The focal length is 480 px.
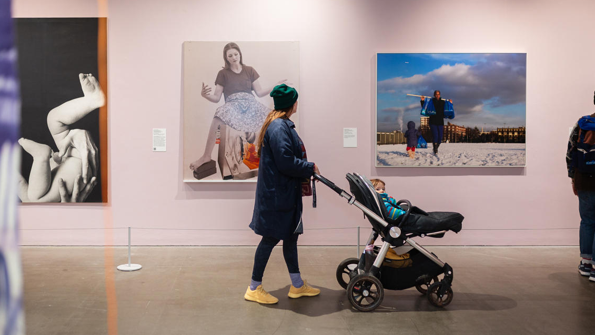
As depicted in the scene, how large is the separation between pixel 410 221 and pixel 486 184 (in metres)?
2.39

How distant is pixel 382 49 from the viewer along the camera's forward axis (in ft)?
16.6

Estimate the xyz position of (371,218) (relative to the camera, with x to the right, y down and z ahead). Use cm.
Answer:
(49, 34, 318)

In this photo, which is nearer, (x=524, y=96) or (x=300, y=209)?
(x=300, y=209)

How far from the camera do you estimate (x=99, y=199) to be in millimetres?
5046

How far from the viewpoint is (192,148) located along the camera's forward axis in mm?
5016

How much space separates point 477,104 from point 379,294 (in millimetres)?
2820

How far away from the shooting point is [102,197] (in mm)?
5046

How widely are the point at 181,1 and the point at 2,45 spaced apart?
4739 mm

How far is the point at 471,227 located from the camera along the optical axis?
5.11 metres

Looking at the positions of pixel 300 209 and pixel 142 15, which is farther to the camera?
pixel 142 15

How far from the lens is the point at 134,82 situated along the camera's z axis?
503 cm

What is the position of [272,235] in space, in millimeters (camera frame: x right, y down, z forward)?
(-167, 450, 3149)

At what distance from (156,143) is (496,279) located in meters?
3.53

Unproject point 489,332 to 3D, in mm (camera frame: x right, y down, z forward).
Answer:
(1090, 933, 2694)

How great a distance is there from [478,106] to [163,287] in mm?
3594

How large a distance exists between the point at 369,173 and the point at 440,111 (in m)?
0.99

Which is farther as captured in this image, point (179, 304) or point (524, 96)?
point (524, 96)

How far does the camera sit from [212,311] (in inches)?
121

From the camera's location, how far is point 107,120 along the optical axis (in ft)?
16.7

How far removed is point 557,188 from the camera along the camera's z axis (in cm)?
510
